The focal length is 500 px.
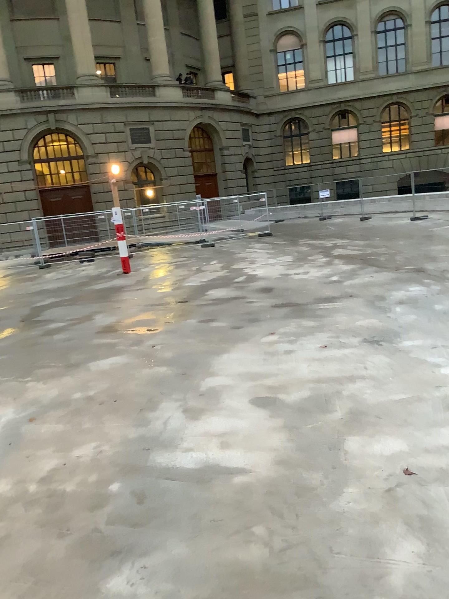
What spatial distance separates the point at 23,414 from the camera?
464 cm

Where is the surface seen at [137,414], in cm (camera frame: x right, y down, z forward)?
(-76, 107, 439)

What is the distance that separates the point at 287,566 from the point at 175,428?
1.74 m

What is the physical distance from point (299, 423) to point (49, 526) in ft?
6.24

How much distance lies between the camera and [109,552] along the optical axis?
2762mm

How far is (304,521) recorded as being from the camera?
9.21 ft

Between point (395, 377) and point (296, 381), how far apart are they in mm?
875

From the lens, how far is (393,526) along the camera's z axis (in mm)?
2680

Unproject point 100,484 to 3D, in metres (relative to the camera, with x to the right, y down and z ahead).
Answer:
(-0.85, 1.32, 3.41)

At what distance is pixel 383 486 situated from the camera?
299 centimetres

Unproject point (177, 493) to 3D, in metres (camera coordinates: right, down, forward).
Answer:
(-0.30, 1.30, 3.20)

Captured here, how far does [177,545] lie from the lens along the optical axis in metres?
2.74

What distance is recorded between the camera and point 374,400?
4074 mm

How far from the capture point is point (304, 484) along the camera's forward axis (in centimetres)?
313

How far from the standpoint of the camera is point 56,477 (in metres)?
3.56

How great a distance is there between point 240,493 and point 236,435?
72 centimetres
